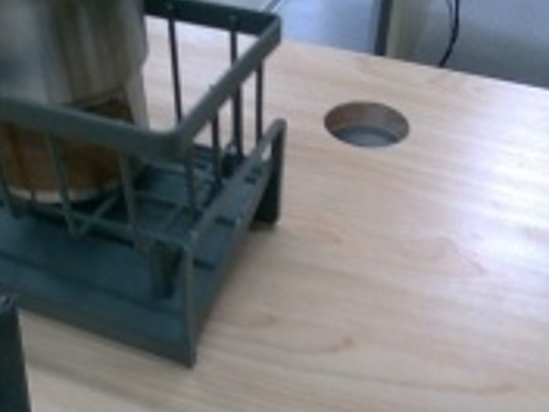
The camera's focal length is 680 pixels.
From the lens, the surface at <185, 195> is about eleven inches away.
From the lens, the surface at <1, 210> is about twelve inches away.
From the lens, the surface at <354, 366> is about ten inches away.
